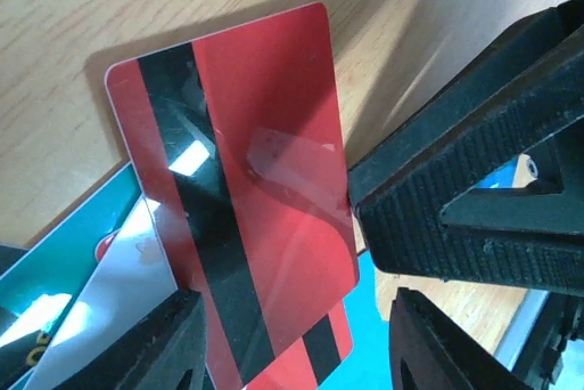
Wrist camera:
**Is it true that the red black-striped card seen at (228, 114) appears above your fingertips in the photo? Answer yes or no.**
yes

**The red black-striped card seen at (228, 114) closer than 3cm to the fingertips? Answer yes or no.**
no

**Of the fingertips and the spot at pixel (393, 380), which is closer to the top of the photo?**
the fingertips

